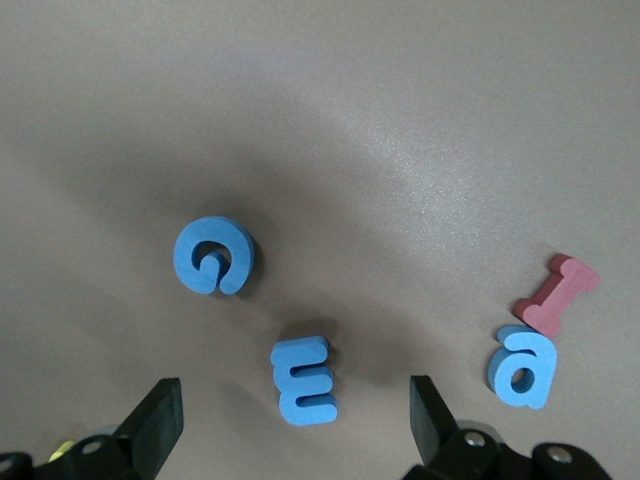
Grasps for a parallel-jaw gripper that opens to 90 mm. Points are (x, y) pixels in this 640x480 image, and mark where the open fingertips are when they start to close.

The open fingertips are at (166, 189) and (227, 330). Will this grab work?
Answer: Yes

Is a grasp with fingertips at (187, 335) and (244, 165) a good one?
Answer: Yes

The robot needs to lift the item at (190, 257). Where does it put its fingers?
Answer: [[180, 197], [254, 309]]

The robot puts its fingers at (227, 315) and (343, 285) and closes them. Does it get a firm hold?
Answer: No

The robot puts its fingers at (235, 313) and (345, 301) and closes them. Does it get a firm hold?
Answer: No

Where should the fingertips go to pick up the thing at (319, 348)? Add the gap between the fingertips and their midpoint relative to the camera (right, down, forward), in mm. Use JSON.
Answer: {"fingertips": [[253, 388], [358, 370]], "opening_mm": 46, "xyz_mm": [-7, 60, 167]}

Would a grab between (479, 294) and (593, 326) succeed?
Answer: Yes

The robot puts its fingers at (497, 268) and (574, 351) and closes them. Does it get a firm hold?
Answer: No

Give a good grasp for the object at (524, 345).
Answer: [[480, 310], [580, 343]]

